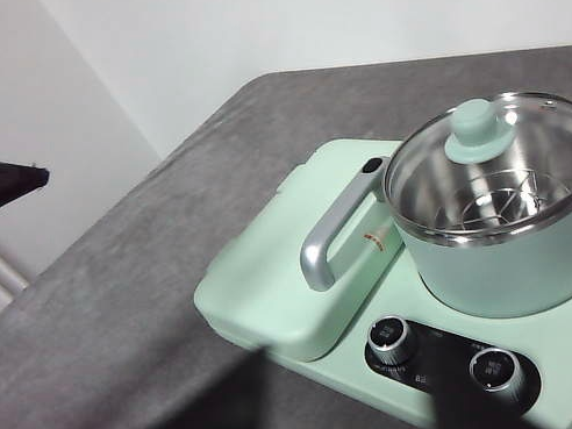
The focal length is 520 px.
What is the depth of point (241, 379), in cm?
10.1
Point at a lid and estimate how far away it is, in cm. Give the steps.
Position in the image: (494, 170)
Endpoints: (472, 100), (519, 233)
Apparent size = √((519 - 472)² + (233 - 100)²) = 141 px
Physical size ≈ 9.7 cm
Distance from the camera = focal length × physical size / apparent size = 520 × 9.7 / 141 = 35.8 cm
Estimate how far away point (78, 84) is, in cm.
146.9
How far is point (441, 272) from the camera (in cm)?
38.1
